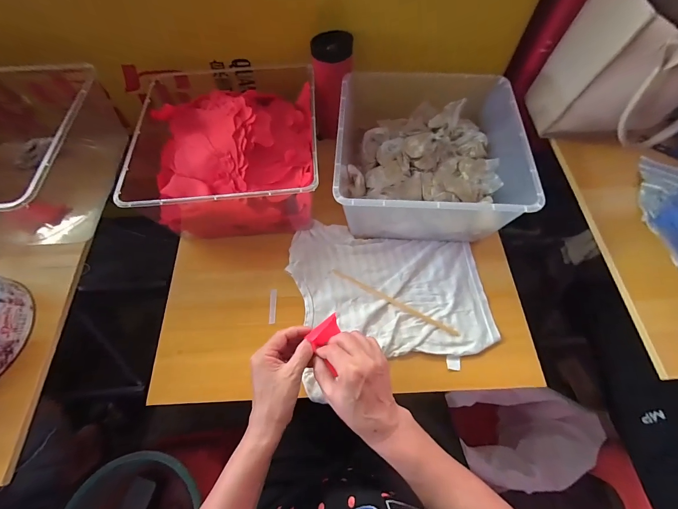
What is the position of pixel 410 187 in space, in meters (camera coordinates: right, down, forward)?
(0.128, -0.119, 0.542)

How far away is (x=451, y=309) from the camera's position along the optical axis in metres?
0.499

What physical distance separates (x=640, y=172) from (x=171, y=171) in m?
0.860

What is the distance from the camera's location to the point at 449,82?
577mm

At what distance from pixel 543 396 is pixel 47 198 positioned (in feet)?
3.493

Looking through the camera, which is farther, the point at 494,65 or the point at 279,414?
the point at 494,65

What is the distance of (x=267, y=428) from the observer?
33.6cm

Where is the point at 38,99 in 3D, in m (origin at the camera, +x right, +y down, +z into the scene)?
(-0.664, -0.342, 0.670)

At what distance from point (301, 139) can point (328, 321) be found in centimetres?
34.4

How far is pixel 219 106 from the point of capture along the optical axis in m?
0.548

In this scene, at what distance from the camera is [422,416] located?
501 millimetres

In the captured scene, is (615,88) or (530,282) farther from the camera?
(530,282)

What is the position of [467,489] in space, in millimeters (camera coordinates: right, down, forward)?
(138, 252, 325)

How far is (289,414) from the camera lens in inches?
14.12

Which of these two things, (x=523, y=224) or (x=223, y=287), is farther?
(x=523, y=224)

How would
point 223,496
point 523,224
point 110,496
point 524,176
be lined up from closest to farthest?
point 223,496
point 524,176
point 110,496
point 523,224

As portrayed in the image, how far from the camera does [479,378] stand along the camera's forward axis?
0.464m

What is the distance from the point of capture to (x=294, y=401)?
361 millimetres

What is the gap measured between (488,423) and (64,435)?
90.5 centimetres

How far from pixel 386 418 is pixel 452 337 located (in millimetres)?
197

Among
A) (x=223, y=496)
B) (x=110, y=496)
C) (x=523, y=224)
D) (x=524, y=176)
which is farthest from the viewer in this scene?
(x=523, y=224)

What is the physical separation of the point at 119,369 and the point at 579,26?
4.375ft

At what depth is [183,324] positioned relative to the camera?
535mm
